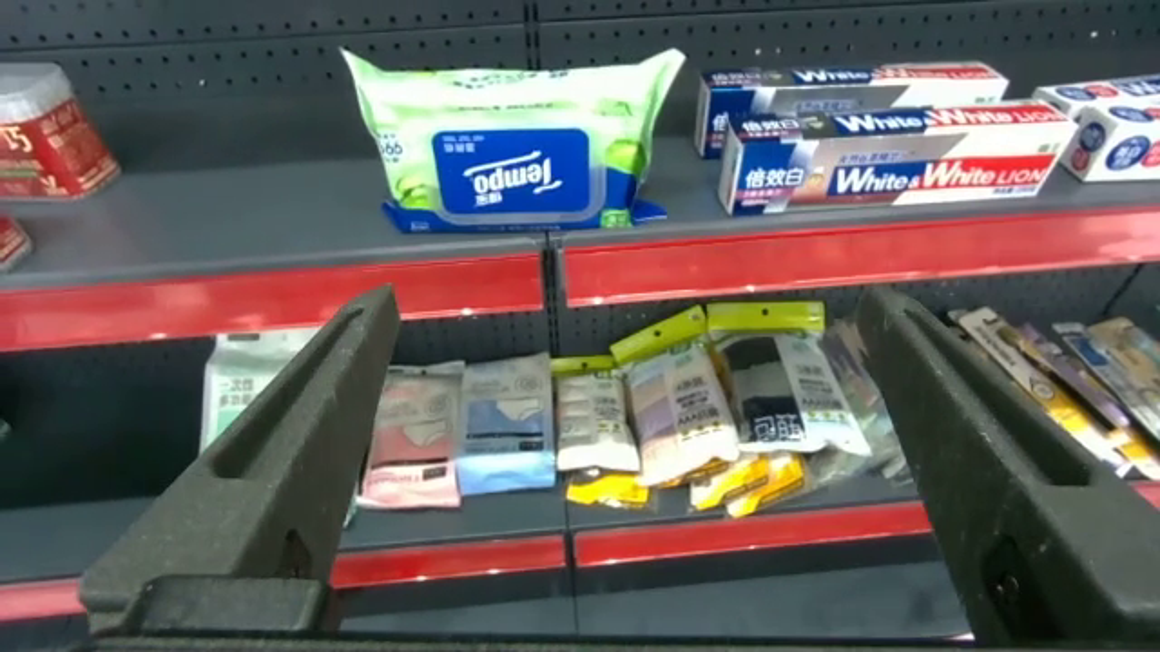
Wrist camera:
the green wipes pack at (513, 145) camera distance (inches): 14.5
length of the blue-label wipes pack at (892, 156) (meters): 0.232
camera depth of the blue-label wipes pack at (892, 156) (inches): 15.6
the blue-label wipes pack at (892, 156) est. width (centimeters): 6.4
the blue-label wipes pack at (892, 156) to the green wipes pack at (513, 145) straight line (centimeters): 25.2
